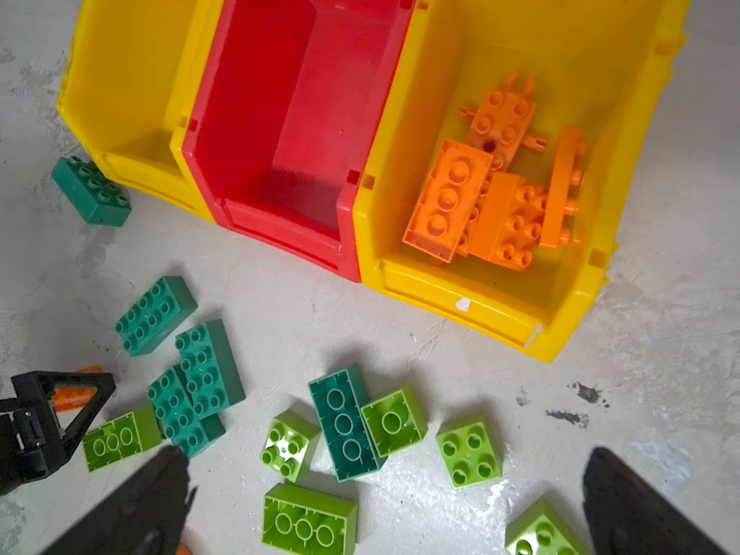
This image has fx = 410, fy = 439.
Which way should I push the orange brick at (454, 183) to get it farther from the teal brick at (99, 198): right or left, from the camera's view? Right.
Measured horizontally, which is nearer the right border of the photo: the teal brick at (99, 198) or the orange brick at (454, 183)? The orange brick.
In the sentence 'the orange brick at (454, 183) is ___ than the yellow bin at (566, 18)', which word makes the sentence false, smaller or bigger? Bigger.
Which would be more likely to stick out past the edges of a small coaster if placed on it, the orange brick at (454, 183) or the yellow bin at (566, 18)? The yellow bin.
